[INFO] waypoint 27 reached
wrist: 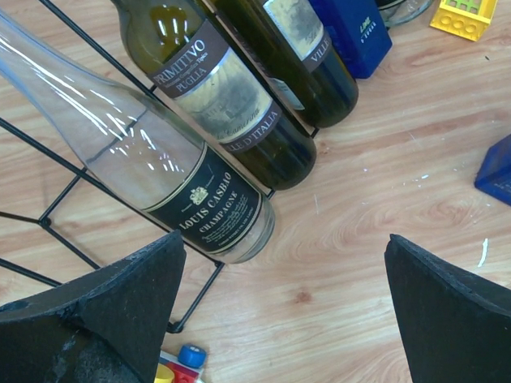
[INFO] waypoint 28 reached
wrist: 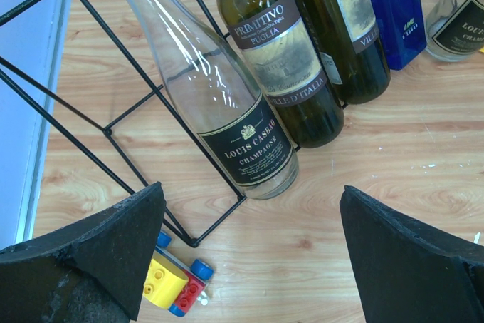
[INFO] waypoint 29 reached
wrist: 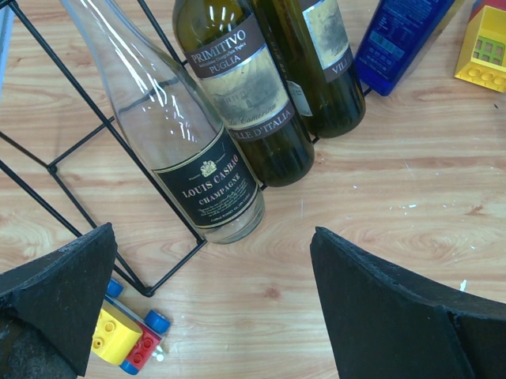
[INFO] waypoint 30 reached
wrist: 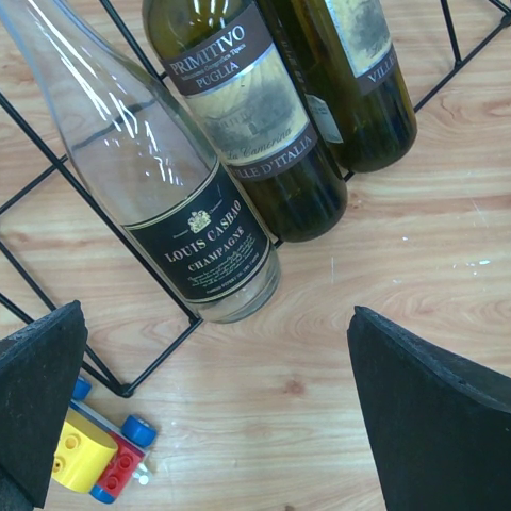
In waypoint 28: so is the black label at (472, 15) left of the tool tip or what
No.
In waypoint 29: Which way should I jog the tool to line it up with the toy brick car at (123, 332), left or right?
Left.
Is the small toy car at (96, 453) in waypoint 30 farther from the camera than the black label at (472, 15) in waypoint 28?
No.
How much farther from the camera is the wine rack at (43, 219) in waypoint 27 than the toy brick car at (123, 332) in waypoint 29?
9.8 cm.
